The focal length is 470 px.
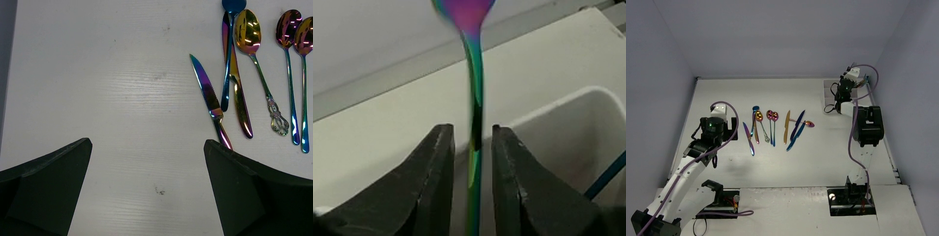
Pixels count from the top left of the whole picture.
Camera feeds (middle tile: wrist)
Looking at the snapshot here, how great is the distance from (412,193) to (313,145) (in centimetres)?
24.4

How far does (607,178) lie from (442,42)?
0.744ft

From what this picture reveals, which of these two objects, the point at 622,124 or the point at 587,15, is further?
the point at 587,15

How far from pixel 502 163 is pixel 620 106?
73mm

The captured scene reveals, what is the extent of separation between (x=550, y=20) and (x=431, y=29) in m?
0.10

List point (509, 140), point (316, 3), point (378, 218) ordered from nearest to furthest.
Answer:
point (378, 218)
point (509, 140)
point (316, 3)

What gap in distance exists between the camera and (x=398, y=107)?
1.084ft

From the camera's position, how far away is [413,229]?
0.07m

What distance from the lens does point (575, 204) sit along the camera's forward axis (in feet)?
0.28

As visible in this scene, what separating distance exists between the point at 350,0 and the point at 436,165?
8.99 inches

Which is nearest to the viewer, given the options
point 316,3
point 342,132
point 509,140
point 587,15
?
point 509,140

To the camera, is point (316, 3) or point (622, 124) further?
point (316, 3)

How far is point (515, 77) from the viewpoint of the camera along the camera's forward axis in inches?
13.37

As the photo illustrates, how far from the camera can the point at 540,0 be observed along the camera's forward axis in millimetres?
394

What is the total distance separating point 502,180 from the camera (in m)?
0.10

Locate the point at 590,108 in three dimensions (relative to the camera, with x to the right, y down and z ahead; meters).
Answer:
(0.043, -0.004, 0.169)

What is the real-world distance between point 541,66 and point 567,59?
20mm

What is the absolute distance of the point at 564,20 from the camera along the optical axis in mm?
368

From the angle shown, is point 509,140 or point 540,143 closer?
point 509,140

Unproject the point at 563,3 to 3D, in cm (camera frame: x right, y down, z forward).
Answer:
(8.1, -9.9, 39.9)

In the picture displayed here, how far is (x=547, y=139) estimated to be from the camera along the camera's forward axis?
17.2 centimetres

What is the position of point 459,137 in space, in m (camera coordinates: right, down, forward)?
(-0.007, 0.012, 0.314)

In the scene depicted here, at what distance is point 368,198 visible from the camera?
8.9 cm
